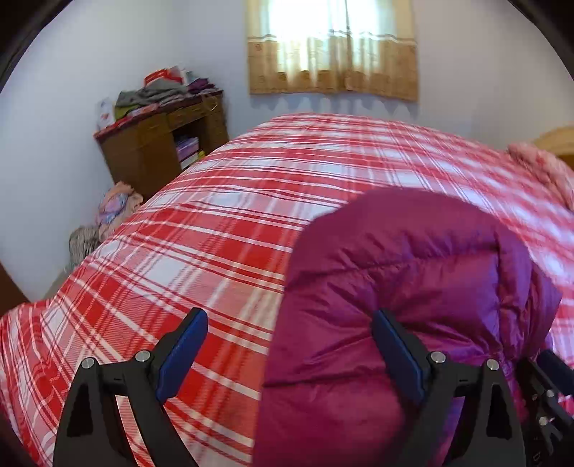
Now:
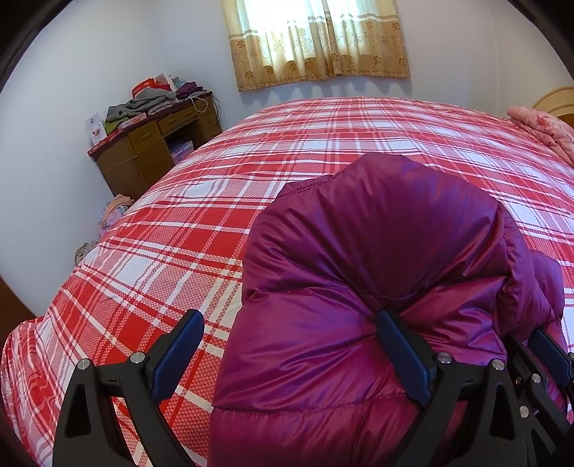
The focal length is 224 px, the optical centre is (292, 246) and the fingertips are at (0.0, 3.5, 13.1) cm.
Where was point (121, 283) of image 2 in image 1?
[152, 282]
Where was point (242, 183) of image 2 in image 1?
[268, 200]
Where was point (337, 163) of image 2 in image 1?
[354, 192]
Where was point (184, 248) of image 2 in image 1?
[218, 256]
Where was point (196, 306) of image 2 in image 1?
[235, 310]
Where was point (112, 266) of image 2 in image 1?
[139, 263]
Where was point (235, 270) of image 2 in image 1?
[271, 281]
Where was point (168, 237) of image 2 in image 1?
[199, 242]
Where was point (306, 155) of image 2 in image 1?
[325, 179]
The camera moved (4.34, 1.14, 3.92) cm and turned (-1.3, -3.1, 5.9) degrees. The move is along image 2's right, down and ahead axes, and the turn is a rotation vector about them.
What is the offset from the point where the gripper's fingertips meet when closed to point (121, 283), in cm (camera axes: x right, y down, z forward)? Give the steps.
In image 1: (152, 282)
Lens distortion: too large to triangulate
Estimated depth ≈ 19.1 cm
Right of the camera ≈ -18.8 cm
Down from the camera ≈ 4.1 cm
From the fingertips = (right, down, depth) - fingertips = (-18.8, 4.1, 19.1) - (0.0, 3.5, 13.1) = (-18.8, 0.6, 6.0) cm
Between the fingers? no
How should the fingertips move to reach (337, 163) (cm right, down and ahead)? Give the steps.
In image 1: (354, 192)
Lens distortion: small
With the camera's turn undone = (354, 192) rotated by (1.3, 3.1, -5.9) degrees = (361, 179)
Disparity in x = 361 - 337 = 24 px
Pixels from centre = 361 - 292 = 69 px
Depth = (focal length × move right - pixels from centre × move ahead) / disparity = (224 × 4.34 - 69 × 3.92) / 24 = (972.16 - 270.48) / 24 = 701.68 / 24 = 29.2 cm
Right of the camera ≈ 6.3 cm
Down from the camera ≈ -11.5 cm
From the fingertips = (right, down, depth) - fingertips = (6.3, -11.5, 29.2) - (0.0, 3.5, 13.1) = (6.3, -15.0, 16.1) cm
Between the fingers? no
